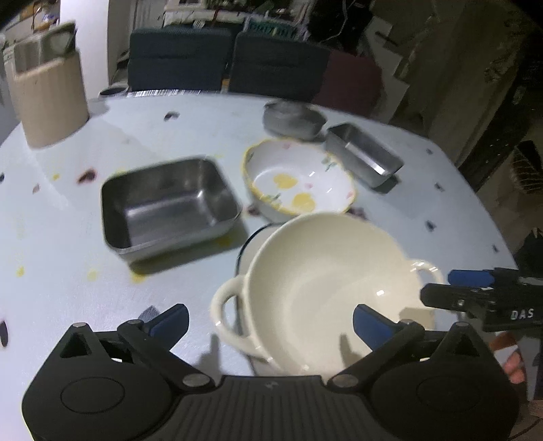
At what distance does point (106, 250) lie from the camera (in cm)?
21.5

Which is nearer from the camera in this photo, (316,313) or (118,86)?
(316,313)

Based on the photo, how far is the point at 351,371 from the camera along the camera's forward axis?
6.4cm

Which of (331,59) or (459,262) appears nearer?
(459,262)

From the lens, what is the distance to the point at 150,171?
23.1cm

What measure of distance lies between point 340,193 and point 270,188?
0.284ft

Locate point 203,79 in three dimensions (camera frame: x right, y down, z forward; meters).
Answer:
(-0.235, -0.586, 0.715)

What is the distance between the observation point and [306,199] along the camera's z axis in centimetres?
30.2

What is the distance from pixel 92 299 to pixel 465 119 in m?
2.800

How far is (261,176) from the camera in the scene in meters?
0.308

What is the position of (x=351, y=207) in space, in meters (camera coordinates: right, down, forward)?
(0.109, -0.057, 0.333)

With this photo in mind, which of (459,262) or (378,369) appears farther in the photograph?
(459,262)

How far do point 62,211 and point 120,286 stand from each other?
13.8 centimetres

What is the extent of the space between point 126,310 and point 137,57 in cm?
89.0

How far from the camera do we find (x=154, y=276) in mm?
215

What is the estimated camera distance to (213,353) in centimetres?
19.2

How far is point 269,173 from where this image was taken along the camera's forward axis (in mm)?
314

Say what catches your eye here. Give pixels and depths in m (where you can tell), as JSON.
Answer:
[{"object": "rectangular stainless steel container", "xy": [364, 154]}, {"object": "round stainless steel bowl", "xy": [293, 119], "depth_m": 0.355}, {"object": "tall beige ribbed canister", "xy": [50, 95]}, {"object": "pale blue tablecloth", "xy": [50, 237]}, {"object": "square stainless steel pan", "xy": [169, 207], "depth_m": 0.261}]
